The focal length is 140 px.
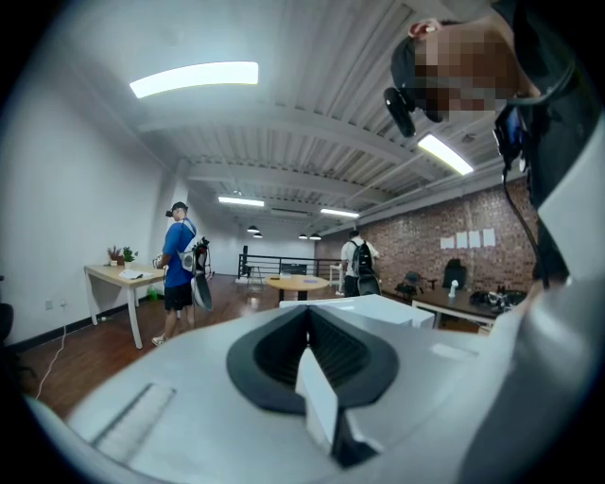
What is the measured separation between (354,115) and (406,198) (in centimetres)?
243.2

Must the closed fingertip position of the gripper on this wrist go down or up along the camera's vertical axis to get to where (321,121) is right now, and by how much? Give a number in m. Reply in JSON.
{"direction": "up", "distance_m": 1.472}

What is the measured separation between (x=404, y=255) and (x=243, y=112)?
419.9 centimetres

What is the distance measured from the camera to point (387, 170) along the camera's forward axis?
8.331 ft

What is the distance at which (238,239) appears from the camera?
4.784 meters

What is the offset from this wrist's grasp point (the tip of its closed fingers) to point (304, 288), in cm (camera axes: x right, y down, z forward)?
(2.2, 55.7, 149.3)

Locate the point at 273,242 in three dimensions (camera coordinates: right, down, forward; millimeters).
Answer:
(-1013, 203, 4964)

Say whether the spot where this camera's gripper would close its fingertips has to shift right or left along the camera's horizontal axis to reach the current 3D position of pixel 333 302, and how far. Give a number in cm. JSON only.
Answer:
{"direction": "right", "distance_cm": 10.0}

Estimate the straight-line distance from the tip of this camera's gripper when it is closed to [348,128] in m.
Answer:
2.137

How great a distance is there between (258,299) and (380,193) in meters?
4.008

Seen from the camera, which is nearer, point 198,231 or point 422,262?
point 422,262

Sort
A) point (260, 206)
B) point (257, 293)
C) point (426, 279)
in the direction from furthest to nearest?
point (260, 206) → point (257, 293) → point (426, 279)

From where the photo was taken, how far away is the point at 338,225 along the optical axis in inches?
205.28

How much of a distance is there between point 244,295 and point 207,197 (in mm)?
2968

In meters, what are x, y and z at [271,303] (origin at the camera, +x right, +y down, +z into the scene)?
(-0.644, 1.423, 2.804)

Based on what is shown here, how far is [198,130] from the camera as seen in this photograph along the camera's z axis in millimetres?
1610

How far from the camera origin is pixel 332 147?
2112mm

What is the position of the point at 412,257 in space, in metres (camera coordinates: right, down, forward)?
(2.622, 0.498, 2.871)

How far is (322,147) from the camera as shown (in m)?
2.132

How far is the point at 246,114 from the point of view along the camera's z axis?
1.258 meters

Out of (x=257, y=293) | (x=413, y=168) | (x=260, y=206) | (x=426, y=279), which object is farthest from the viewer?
(x=260, y=206)

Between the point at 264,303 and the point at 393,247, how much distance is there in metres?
3.546

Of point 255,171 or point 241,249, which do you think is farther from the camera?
point 241,249

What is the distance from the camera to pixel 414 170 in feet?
6.297

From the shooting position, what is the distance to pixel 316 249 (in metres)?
5.339

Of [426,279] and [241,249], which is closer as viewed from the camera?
[426,279]

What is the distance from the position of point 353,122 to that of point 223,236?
4.948 metres
